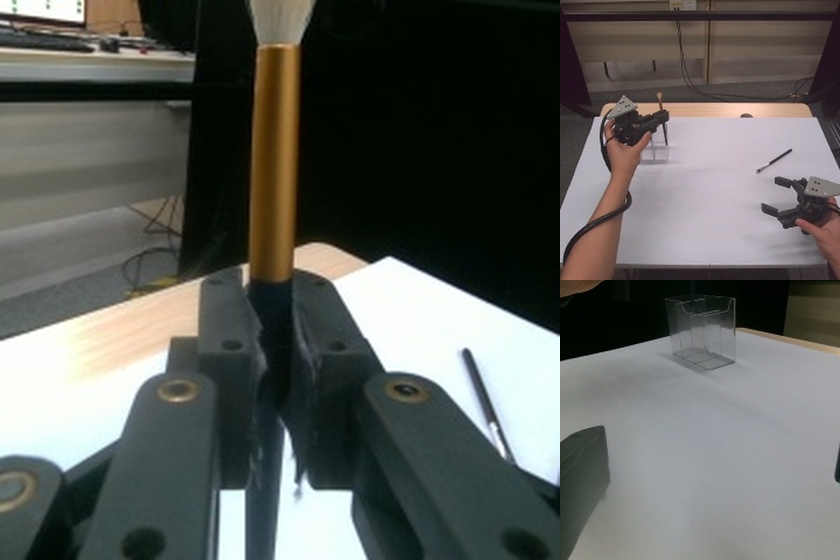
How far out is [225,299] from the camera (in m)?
0.09

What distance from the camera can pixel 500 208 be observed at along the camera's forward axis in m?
1.18

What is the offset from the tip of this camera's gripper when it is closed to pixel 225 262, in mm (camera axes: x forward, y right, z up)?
(1487, -172, 63)

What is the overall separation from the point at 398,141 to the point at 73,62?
34.69 inches

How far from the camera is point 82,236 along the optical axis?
1912mm

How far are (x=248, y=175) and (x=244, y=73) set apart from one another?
291 millimetres

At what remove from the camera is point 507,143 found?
44.84 inches

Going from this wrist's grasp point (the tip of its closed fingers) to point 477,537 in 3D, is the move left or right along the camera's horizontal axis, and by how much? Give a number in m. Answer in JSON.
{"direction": "right", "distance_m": 0.023}

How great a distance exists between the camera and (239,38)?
1.29 meters

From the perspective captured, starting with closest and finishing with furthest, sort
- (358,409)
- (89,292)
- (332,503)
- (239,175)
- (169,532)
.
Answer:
(169,532) < (358,409) < (332,503) < (239,175) < (89,292)

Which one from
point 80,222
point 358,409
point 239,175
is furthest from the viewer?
point 80,222

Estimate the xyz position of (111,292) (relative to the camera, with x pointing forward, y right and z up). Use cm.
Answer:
(178.2, -61.5, -4.6)

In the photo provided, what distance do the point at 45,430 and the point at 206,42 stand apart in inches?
45.48

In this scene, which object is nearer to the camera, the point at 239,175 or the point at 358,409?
the point at 358,409

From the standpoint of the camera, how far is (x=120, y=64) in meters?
1.42

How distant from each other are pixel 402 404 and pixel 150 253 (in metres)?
2.09

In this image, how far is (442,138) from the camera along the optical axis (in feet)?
4.04

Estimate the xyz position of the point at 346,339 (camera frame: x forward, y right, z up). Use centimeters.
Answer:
(8.1, 1.0, -0.9)

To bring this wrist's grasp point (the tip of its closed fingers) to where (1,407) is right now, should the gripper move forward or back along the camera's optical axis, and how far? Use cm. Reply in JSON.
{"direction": "forward", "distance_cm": 21.8}

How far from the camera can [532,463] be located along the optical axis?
1.252 feet

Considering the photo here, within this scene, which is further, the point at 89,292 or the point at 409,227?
the point at 89,292

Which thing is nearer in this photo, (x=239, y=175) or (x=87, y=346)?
(x=87, y=346)

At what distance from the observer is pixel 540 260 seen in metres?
1.15

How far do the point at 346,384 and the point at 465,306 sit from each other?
21.06 inches

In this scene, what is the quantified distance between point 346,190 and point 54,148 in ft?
2.88

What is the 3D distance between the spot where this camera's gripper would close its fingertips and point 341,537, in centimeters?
22.6

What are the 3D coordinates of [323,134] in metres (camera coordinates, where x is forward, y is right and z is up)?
(1.464, 0.119, 0.415)
